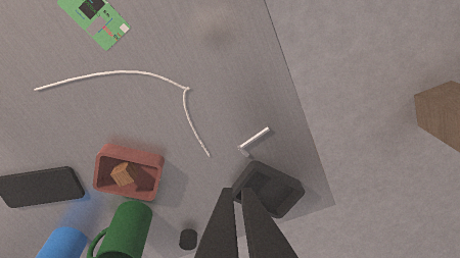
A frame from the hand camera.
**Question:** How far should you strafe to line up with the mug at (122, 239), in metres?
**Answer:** 0.176 to the left

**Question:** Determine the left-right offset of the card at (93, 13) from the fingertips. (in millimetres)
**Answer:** 187 to the left

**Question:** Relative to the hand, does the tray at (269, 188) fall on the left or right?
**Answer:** right

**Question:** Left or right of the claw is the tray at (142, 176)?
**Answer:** left

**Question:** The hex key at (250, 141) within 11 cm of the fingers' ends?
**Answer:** No

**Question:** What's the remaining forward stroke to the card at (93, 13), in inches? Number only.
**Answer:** 8.5

